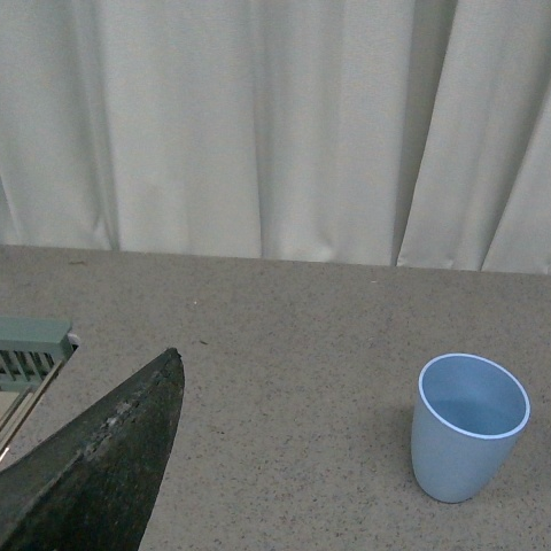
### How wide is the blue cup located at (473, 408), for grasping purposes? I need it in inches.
2.9 inches

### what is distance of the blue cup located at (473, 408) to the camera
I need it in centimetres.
37.8 centimetres

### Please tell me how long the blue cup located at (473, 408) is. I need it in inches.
4.4 inches

